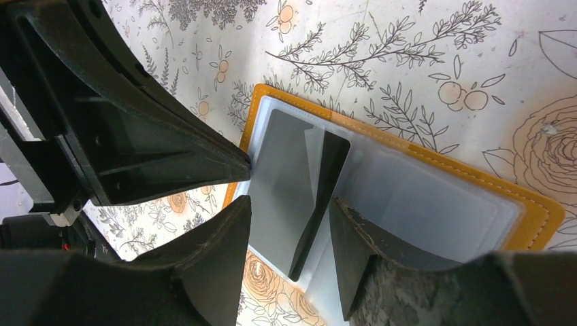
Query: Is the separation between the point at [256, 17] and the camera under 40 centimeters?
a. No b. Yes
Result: b.
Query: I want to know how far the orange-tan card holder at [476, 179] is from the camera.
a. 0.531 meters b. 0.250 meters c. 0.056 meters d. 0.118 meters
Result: d.
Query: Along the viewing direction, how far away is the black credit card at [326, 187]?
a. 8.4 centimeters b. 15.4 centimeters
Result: b.
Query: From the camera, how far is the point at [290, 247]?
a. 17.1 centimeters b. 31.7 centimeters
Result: a.
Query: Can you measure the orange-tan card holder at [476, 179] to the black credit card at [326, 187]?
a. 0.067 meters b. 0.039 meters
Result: a.
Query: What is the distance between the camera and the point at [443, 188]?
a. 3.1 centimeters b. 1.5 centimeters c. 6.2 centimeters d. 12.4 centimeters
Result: d.
